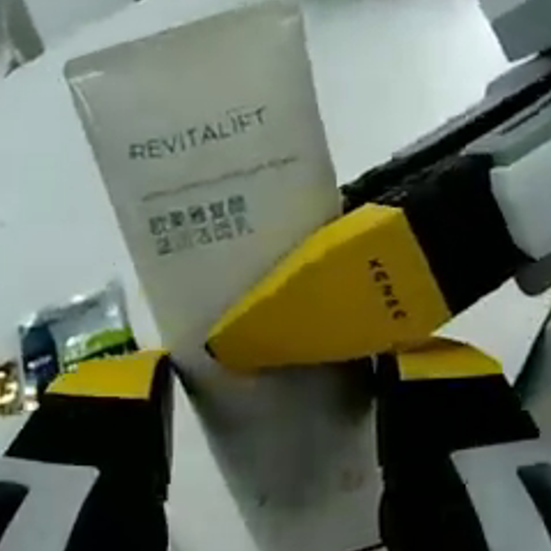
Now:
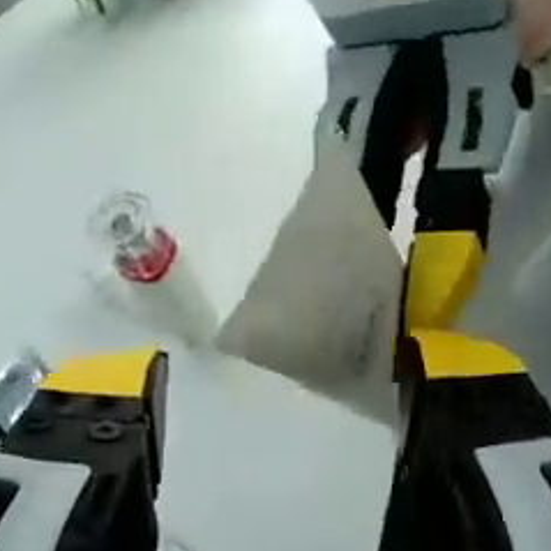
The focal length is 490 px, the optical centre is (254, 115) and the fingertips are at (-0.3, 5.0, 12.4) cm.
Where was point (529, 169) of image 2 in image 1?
out of view
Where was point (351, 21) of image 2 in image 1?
[510, 22]
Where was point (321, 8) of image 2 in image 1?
[483, 3]
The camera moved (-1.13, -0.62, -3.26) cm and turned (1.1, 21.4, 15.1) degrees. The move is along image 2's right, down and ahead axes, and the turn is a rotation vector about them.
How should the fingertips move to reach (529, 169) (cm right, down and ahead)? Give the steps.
In image 1: out of view, so can't triangulate
Estimated depth ≈ 25.5 cm
Right of the camera ≈ 16.2 cm
Down from the camera ≈ 3.2 cm
Offset = (right, down, depth) - fingertips = (16.2, 3.2, 25.5) - (-0.3, 5.0, 12.4) = (16.5, -1.8, 13.1) cm
Between the fingers? no
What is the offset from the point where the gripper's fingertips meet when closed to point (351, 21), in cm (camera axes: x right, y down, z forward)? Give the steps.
In image 1: (510, 22)
Lens distortion: too large to triangulate
Estimated depth ≈ 19.2 cm
Right of the camera ≈ 3.9 cm
Down from the camera ≈ -3.8 cm
Offset = (right, down, depth) - fingertips = (3.9, -3.8, 19.2) - (-0.3, 5.0, 12.4) = (4.2, -8.8, 6.8) cm
Between the fingers? no
